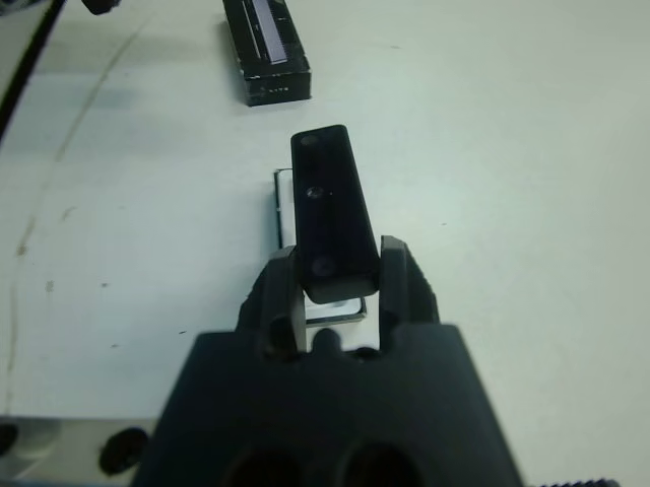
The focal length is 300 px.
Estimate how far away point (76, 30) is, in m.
0.263
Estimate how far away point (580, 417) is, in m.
0.191
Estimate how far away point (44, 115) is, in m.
0.227
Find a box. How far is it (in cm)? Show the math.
Position in the image: (274, 66)
Edges: (235, 56), (300, 41)
Apparent span = sqrt((300 - 235)**2 + (56 - 41)**2) = 67 px
Actual span ~ 5.4 cm
Depth = focal length * actual span / apparent span = 300 * 5.4 / 67 = 24.2 cm
